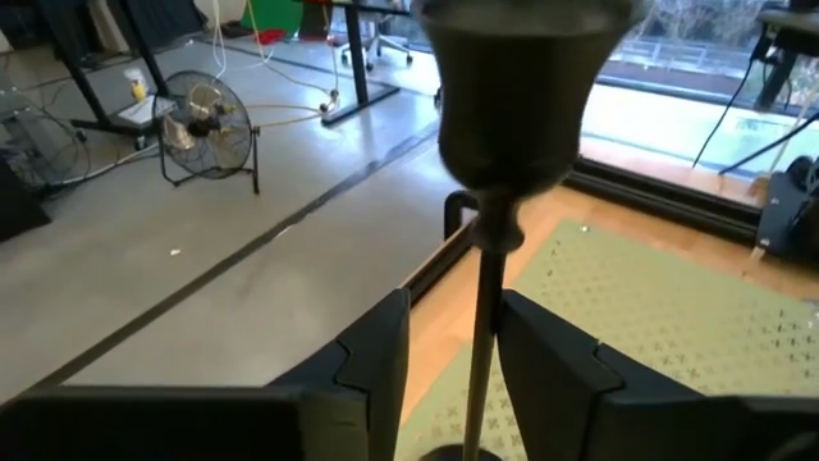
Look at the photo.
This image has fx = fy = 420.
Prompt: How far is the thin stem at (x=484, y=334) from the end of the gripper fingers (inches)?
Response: The thin stem at (x=484, y=334) is 0.5 in away.

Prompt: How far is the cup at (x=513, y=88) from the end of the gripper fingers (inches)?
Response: The cup at (x=513, y=88) is 2.4 in away.

